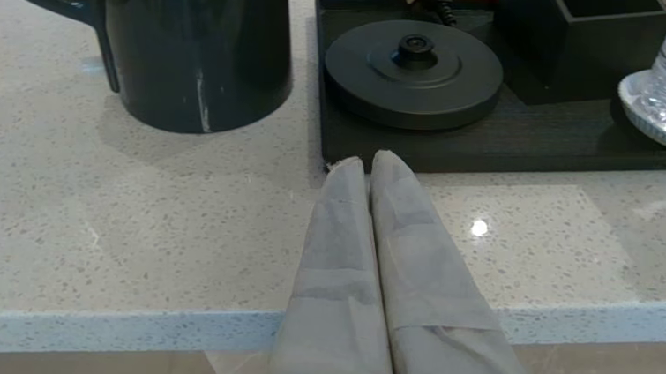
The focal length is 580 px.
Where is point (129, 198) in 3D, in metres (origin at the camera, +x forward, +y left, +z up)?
(0.383, 0.137, -0.009)

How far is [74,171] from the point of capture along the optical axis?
40.2 cm

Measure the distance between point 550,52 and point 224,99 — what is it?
0.853ft

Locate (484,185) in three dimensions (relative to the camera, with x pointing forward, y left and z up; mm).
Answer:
(399, -104, 0)

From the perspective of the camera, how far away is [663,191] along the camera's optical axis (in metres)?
0.40

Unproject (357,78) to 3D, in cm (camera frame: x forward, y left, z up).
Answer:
(45.6, -1.9, 8.3)

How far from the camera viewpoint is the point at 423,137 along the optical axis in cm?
43.5

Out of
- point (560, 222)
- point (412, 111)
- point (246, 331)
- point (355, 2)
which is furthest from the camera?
point (355, 2)

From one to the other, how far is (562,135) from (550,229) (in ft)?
0.34

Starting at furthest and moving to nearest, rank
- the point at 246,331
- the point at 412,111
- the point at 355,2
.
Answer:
the point at 355,2 > the point at 412,111 > the point at 246,331

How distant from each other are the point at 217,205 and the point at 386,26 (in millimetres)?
243

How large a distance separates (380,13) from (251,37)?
204mm

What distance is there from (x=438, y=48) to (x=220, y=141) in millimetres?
202

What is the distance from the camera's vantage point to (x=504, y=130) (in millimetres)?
445

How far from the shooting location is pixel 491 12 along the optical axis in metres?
0.58

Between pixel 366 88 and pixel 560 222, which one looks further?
pixel 366 88

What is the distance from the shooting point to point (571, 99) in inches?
18.82

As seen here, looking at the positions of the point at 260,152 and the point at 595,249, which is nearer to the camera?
the point at 595,249

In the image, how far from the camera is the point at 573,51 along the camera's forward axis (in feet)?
1.50

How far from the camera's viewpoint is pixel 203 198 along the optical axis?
1.261ft

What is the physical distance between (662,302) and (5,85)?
50.9 centimetres

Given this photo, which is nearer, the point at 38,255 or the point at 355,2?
the point at 38,255

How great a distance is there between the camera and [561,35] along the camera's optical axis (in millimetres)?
452
